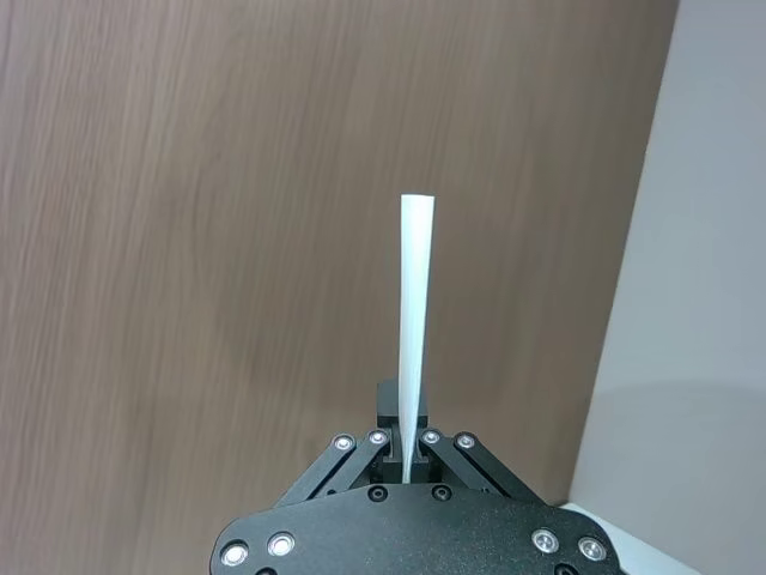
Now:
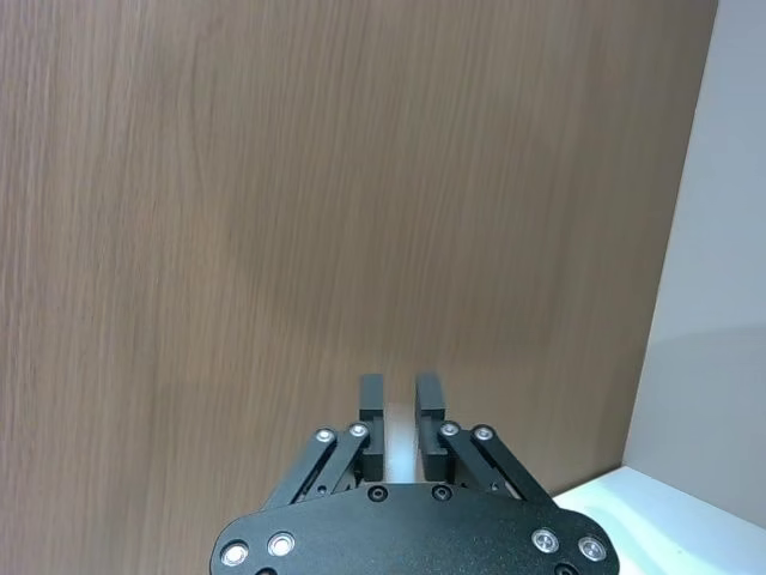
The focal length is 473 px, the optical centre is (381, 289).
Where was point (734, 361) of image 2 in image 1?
[662, 415]
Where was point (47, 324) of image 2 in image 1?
[69, 394]
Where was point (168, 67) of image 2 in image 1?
[176, 194]
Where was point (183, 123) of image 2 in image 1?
[186, 235]
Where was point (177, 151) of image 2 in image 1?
[180, 256]
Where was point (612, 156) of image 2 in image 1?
[556, 235]
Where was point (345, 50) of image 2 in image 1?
[320, 169]
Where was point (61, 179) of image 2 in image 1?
[89, 283]
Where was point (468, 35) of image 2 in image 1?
[426, 147]
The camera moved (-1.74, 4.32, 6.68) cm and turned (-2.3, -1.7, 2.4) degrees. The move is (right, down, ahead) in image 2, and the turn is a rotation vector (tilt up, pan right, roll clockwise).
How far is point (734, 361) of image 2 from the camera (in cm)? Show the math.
Match in image 1: (662, 415)
Lens distortion: small
Without the rotation = (662, 415) rotated by (2.3, 1.7, -2.4) degrees = (683, 385)
Parallax in x = 683 - 734 = -51 px
Pixels from centre = 683 - 381 = 302 px
Depth = (focal length · move right - pixels from centre · move ahead) / parallax = (473 · (-1.74) - 302 · 6.68) / (-51) = (-823.02 - 2017.36) / (-51) = -2840.38 / (-51) = 55.7 cm
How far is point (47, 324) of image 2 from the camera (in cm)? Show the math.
Match in image 1: (69, 394)
Lens distortion: small
Without the rotation = (69, 394) rotated by (2.3, 1.7, -2.4) degrees = (95, 385)
Parallax in y = 385 - 324 = 61 px
Pixels from centre = 385 - 289 = 96 px
Depth = (focal length · move down - pixels from centre · move ahead) / parallax = (473 · 4.32 - 96 · 6.68) / 61 = (2043.36 - 641.28) / 61 = 1402.08 / 61 = 23.0 cm
